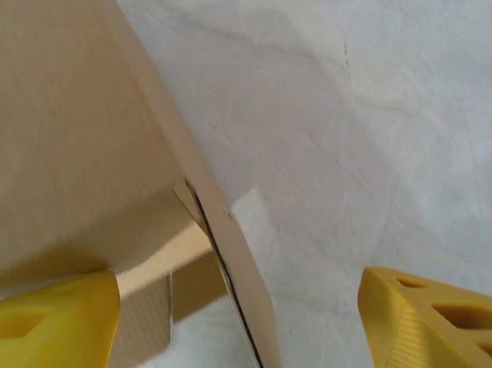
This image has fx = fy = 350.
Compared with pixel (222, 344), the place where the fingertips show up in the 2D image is higher.
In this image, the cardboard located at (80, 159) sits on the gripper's left.
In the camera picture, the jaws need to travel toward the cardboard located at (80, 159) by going up.
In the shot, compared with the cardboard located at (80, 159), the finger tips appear lower.
